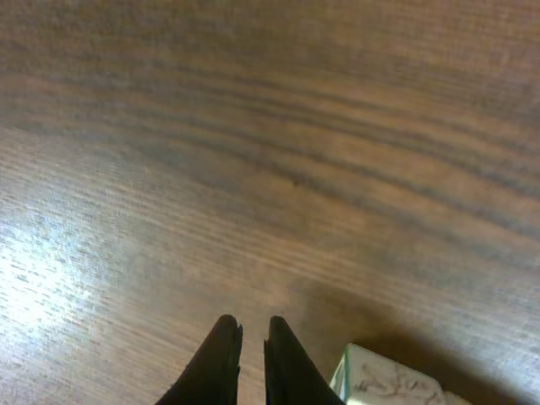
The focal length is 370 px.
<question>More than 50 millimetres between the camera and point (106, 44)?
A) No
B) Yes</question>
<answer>B)</answer>
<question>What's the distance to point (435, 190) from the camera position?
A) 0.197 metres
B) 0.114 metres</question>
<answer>B)</answer>
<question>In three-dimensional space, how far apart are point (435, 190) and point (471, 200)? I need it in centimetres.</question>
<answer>1.1 centimetres.</answer>
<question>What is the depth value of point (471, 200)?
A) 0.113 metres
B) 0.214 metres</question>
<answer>A)</answer>
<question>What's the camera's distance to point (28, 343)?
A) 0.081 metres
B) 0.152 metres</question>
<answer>B)</answer>
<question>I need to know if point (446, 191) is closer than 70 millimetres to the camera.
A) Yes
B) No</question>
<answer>B)</answer>
